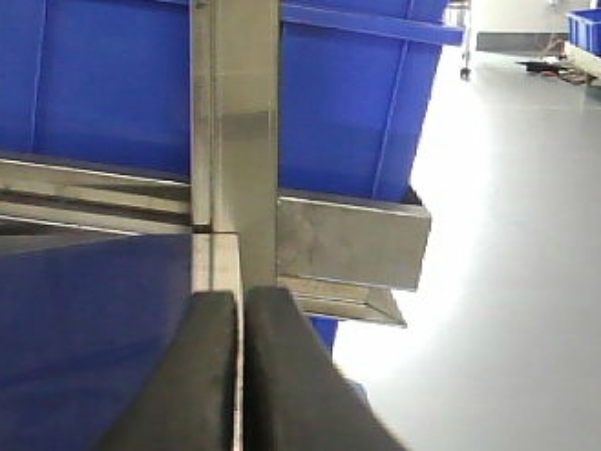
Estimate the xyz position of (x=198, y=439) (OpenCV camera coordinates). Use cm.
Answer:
(-0.9, 2.0, 8.5)

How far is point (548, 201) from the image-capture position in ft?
9.157

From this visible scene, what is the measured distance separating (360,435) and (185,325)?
0.036 metres

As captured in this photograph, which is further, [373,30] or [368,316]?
[368,316]

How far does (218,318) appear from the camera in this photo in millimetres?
114

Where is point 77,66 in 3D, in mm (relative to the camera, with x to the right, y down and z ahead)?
(-176, -126, 701)

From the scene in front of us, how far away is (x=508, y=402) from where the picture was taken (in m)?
1.854

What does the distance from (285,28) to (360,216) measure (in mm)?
163

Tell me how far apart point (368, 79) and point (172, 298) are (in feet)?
0.885

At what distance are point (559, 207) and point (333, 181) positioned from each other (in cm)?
211.5

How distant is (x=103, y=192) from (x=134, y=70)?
10.1cm

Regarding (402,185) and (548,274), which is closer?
(402,185)

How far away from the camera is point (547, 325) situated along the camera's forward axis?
2125mm

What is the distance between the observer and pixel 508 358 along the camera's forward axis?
6.546ft

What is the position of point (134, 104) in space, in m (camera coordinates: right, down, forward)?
(-0.133, -0.097, 0.715)

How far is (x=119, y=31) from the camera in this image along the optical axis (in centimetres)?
69.1

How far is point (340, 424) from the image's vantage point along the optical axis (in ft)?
0.285

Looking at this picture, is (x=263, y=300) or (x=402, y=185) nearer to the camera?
(x=263, y=300)

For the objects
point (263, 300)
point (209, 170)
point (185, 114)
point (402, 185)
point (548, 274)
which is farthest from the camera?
point (548, 274)

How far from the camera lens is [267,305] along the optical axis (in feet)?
0.388

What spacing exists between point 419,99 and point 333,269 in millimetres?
157

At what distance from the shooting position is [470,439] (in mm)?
1752

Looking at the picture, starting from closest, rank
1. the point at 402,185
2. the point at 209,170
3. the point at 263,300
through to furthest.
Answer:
the point at 263,300 < the point at 209,170 < the point at 402,185
